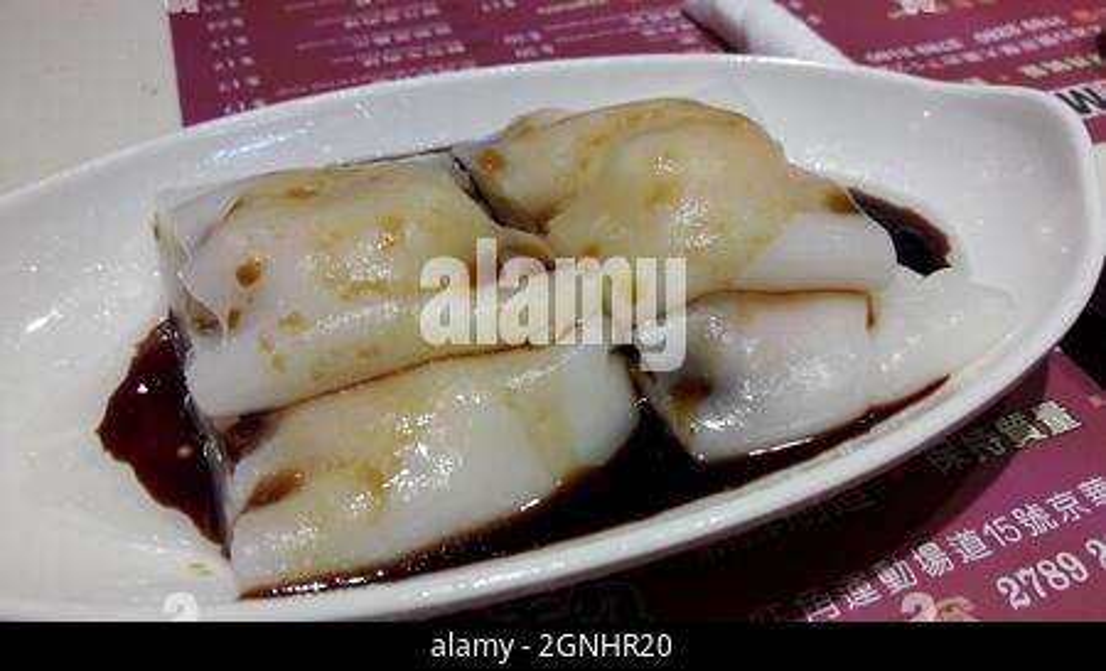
Prompt: Estimate the physical length of the food on plate from the picture.
Response: 6.9 in

Prompt: What distance separates the food on plate from the camera?
Response: 12.3 in

